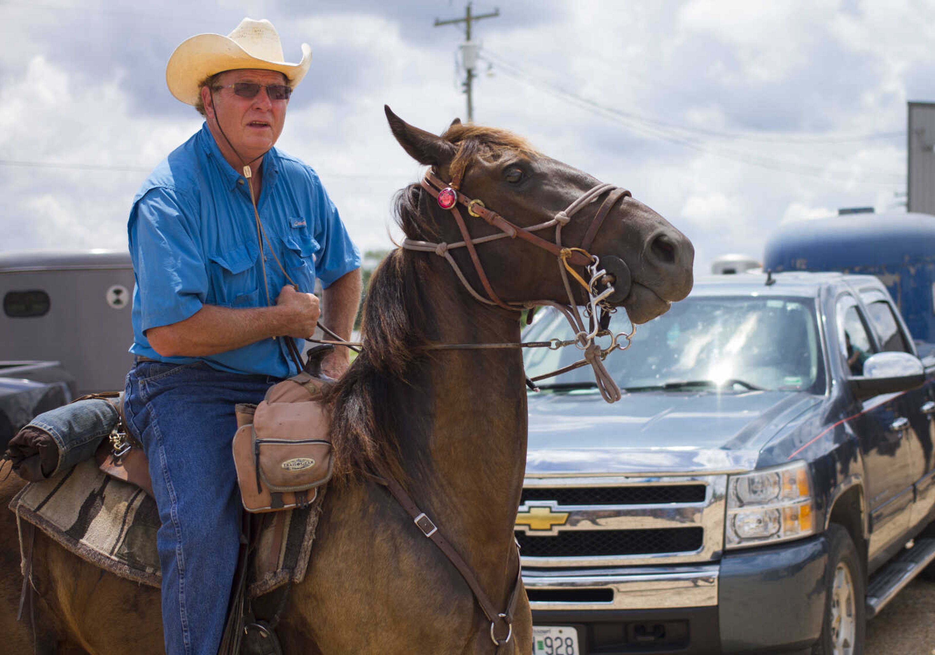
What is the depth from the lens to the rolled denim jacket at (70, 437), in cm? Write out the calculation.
Opposite edges: (45, 431), (119, 398)
Real span across the view ≈ 26.4 cm
Apparent span = √((119 − 45)² + (431 − 398)²) = 81 px
Focal length ≈ 870 px
Distance = focal length × real span / apparent span = 870 × 26.4 / 81 = 283.6 cm
